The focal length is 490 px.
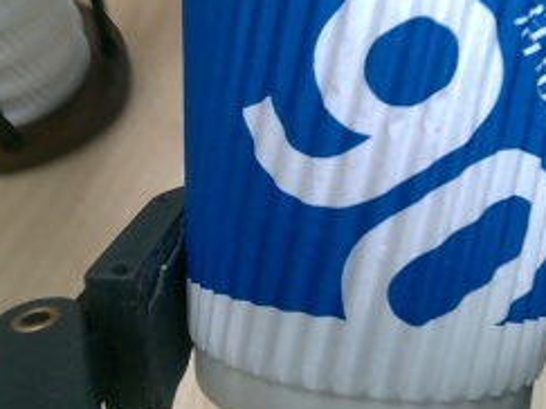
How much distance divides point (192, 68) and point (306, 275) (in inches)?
1.22

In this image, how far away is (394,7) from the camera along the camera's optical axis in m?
0.051

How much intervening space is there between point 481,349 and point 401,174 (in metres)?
0.026

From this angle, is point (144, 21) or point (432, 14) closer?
point (432, 14)

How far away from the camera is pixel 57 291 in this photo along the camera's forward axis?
18.5 centimetres

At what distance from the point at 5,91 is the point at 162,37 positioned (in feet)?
0.304

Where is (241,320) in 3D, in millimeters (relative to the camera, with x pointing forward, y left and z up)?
(66, 4, -15)

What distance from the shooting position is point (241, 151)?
0.202ft

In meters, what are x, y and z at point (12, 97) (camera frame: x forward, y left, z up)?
(0.195, 0.101, 0.041)

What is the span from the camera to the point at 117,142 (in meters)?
0.222

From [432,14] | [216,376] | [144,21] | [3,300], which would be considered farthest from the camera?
[144,21]

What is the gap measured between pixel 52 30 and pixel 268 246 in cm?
17.2

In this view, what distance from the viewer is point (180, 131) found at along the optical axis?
0.747 ft

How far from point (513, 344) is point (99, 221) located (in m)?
0.173

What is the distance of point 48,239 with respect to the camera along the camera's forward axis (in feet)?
0.644

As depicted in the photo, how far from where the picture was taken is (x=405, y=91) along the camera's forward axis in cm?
5.2

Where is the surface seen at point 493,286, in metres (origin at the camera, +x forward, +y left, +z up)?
(0.059, -0.027, -0.010)

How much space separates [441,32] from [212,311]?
0.047 m

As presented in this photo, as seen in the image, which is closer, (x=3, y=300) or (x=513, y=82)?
(x=513, y=82)

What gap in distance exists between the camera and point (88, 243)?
7.72 inches

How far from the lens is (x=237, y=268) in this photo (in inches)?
2.57

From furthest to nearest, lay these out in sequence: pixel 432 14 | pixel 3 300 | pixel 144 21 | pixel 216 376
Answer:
1. pixel 144 21
2. pixel 3 300
3. pixel 216 376
4. pixel 432 14
